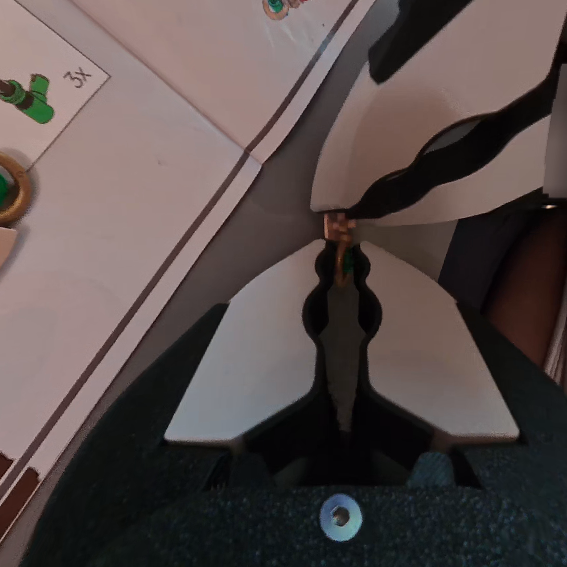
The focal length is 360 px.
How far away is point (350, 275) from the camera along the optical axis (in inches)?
5.97

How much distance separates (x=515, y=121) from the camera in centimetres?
8.9

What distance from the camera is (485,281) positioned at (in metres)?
0.258

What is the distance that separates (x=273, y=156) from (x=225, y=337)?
0.074 m

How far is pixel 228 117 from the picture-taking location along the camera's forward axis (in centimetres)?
12.3

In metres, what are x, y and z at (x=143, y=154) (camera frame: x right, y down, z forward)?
(-0.040, -0.040, 0.116)

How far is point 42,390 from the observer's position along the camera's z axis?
0.374 ft

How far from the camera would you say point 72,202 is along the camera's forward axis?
111mm

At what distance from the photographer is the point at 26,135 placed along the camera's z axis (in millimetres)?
105

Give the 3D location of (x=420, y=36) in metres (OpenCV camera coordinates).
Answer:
(0.030, -0.054, 0.071)

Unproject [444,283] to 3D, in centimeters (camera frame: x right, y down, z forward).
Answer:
(13.1, -0.1, 27.1)

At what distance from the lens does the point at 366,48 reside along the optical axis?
141mm

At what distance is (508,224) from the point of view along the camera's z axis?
0.281m

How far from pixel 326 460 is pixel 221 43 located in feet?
0.533
